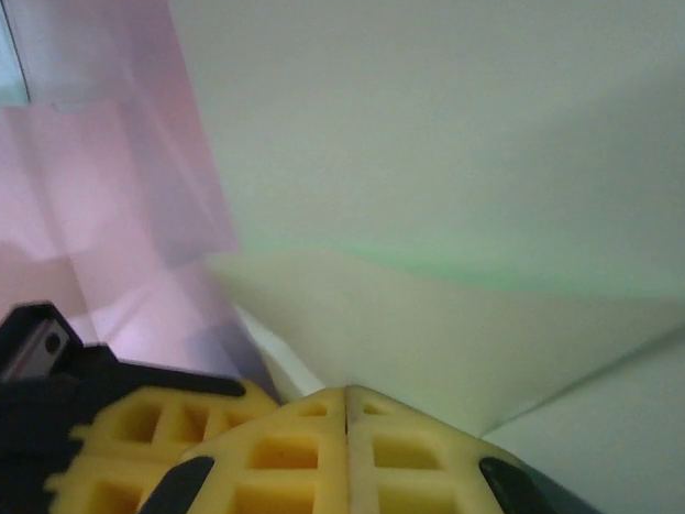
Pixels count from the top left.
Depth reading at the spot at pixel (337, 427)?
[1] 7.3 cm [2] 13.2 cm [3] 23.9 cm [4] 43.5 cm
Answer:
1
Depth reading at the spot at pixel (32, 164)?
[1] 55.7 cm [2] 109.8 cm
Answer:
1
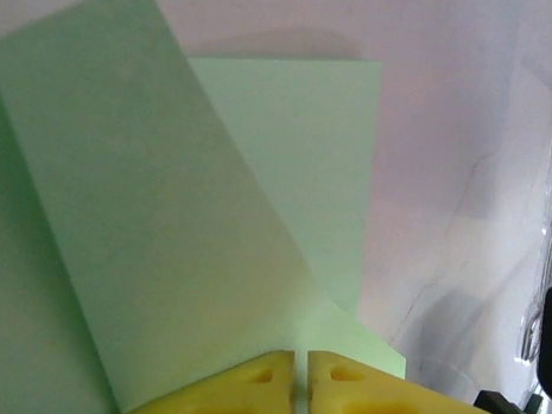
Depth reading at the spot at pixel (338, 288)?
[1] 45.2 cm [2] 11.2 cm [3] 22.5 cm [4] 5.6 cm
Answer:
2
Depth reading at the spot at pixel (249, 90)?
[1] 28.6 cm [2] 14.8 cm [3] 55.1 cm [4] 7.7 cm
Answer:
4
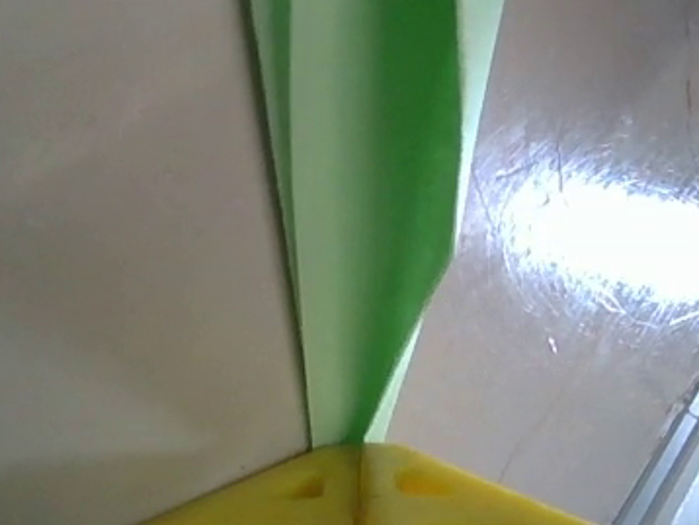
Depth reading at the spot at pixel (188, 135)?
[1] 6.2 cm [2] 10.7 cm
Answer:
1
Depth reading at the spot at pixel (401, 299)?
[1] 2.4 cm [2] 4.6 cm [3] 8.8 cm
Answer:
3
